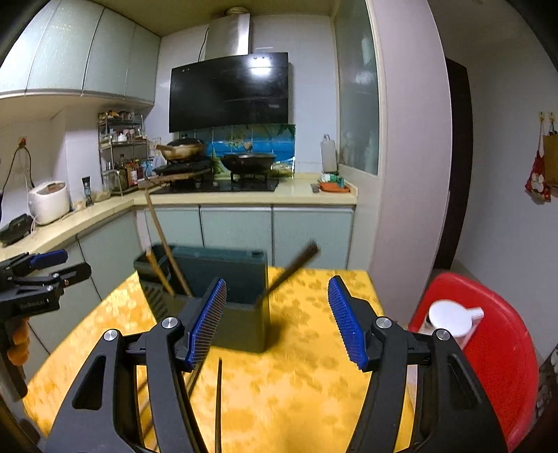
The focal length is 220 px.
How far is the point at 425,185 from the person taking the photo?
0.623 meters

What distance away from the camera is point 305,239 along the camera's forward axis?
1.024 meters

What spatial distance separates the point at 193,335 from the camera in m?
0.070

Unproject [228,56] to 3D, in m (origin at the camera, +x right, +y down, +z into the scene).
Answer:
(-0.326, -1.153, 1.063)

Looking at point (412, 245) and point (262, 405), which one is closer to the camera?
point (262, 405)

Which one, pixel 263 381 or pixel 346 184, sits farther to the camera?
pixel 346 184

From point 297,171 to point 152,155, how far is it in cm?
116.1

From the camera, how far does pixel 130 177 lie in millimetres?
1221

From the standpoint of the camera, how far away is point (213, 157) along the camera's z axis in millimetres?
1452

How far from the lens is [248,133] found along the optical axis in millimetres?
1378

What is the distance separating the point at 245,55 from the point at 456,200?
6.515 ft

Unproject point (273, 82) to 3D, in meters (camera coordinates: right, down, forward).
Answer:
(-0.020, -0.924, 1.125)

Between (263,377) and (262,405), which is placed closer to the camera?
(262,405)

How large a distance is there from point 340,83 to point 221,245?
1.264 m

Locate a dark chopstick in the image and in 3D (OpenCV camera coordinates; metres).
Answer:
[289,270], at (0.014, 0.045, 0.230)

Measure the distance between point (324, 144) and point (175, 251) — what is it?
4.008 ft

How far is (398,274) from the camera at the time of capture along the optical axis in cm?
75.3

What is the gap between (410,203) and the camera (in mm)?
652
